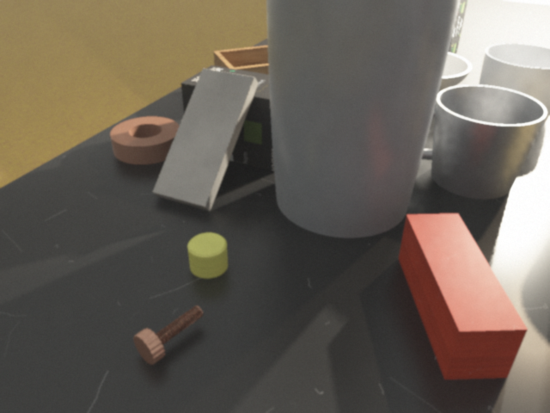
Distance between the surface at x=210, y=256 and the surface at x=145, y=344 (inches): 3.0
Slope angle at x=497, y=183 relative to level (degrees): 83
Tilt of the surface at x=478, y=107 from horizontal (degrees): 84
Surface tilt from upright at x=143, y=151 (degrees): 0
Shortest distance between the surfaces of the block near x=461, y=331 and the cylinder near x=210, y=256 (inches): 4.8
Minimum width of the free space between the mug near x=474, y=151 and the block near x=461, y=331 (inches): 3.3
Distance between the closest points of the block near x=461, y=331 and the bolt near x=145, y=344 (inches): 5.3
